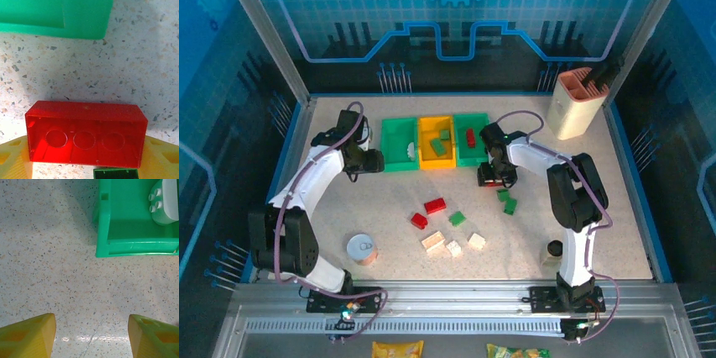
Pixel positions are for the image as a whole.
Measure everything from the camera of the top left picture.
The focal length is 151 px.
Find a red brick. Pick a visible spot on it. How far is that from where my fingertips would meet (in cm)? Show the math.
Where the fingertips would meet: pixel (85, 144), depth: about 9.3 cm
Red brick: pixel (86, 133), depth: about 8.1 cm
Forward = object depth - fingertip depth = 8.1 - 9.3 = -1.2 cm
Right of the fingertips: about 0.0 cm
Down from the fingertips: about -1.0 cm
Distance = sqrt(forward^2 + right^2 + down^2) = sqrt((-1.2)^2 + 0.0^2 + (-1.0)^2) = 1.6 cm
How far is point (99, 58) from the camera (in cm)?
9.1
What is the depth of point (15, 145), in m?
0.077
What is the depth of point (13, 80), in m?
0.098
